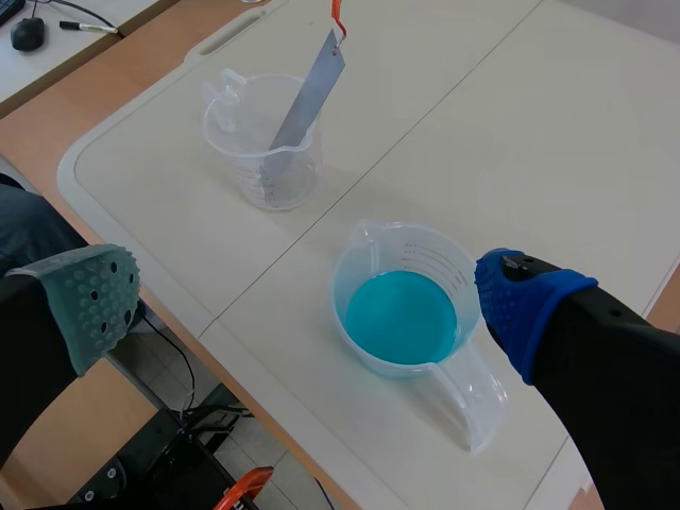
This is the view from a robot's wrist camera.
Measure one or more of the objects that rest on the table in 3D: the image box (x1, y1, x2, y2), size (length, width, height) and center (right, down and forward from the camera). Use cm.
1. measuring jug: [332, 222, 507, 454], [14.3, 9.2, 8.7], [6.1, 5.1, 28.6] cm

